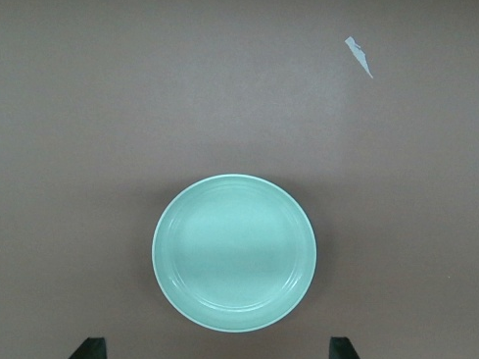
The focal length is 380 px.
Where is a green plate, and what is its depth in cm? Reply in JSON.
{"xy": [234, 242], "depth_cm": 47.7}
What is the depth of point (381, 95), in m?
0.450
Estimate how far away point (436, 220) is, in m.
0.474
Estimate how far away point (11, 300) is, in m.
0.500
